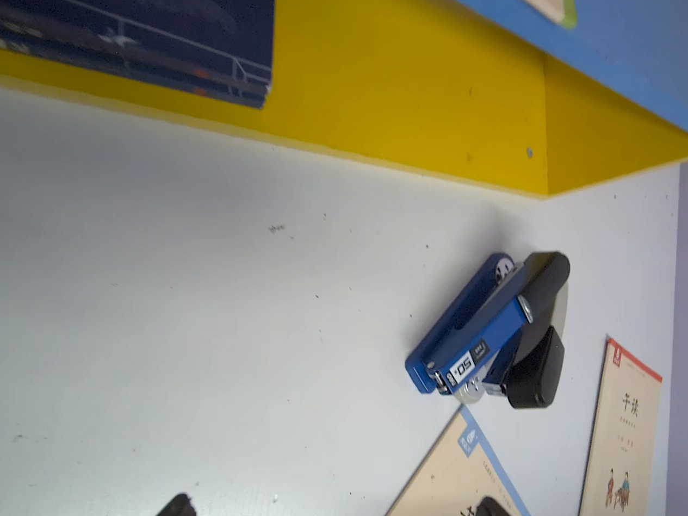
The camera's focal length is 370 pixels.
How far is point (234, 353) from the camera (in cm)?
22.0
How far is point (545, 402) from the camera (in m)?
0.276
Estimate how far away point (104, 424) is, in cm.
18.6
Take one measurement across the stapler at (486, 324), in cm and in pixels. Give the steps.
True span ≈ 12.0 cm
Opposite edges: (481, 396), (492, 255)
Span in pixels = √((492 − 481)² + (396 − 255)²) = 141 px
